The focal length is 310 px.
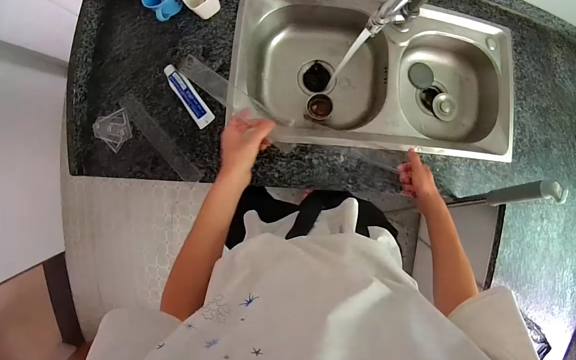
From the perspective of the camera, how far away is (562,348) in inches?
28.15

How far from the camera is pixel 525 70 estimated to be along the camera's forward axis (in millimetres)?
645

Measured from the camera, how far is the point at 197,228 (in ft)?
1.56

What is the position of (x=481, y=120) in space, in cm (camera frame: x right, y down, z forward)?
(57.4, -18.7, 78.0)

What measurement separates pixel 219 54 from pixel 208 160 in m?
0.26

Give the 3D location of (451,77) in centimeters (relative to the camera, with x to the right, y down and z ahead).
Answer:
(48.6, -32.0, 80.3)

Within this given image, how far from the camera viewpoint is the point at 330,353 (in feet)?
0.81

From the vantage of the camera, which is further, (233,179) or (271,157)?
(271,157)

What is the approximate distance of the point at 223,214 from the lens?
1.616ft

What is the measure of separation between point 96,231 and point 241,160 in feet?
5.09

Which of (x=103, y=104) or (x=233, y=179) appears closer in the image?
(x=233, y=179)

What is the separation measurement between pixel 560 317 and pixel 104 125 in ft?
5.35

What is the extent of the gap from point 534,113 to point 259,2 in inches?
31.89

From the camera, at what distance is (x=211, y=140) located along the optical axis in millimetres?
712

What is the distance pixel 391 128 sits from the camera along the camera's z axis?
27.72 inches

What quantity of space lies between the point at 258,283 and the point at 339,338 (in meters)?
0.14

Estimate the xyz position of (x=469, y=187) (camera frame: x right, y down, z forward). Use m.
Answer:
(0.464, 0.015, 0.691)

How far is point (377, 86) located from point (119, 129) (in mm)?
708

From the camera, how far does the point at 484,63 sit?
0.73 m

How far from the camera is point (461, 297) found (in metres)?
0.42

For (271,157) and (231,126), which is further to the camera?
(271,157)
